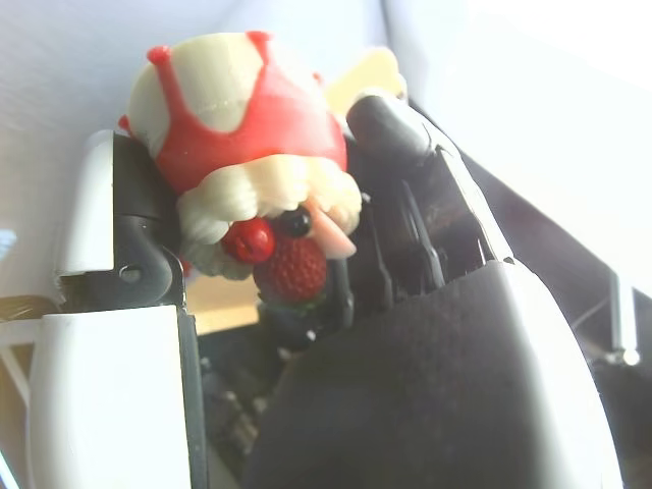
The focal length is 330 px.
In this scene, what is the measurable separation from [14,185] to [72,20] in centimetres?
14.1

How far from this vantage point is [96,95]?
0.259m

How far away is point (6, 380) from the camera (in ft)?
1.832

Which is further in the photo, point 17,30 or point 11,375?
point 11,375

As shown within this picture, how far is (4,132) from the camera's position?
0.234 meters

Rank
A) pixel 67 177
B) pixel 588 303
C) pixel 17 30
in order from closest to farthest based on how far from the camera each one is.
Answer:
pixel 17 30, pixel 67 177, pixel 588 303

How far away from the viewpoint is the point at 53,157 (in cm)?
27.0

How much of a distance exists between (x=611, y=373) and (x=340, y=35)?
57.5 cm

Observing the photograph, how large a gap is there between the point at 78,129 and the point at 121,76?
5.6cm

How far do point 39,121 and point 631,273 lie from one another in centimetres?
68.8

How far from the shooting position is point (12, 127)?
0.235 meters

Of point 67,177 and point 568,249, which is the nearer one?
point 67,177

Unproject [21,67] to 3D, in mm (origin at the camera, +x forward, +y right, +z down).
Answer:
(214, -217, -128)

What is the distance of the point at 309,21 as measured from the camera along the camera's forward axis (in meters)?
0.348

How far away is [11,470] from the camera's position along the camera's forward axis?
46.5cm

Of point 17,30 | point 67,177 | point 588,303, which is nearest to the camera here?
point 17,30

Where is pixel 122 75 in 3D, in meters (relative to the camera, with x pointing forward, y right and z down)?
(0.262, -0.179, -0.146)

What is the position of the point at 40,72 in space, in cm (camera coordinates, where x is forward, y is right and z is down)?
(22.3, -21.2, -12.9)

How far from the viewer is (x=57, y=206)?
0.305 meters

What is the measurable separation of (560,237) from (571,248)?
0.021m

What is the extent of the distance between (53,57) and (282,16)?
0.196 metres

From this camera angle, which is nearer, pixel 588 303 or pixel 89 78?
pixel 89 78

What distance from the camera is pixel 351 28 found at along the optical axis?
15.61 inches
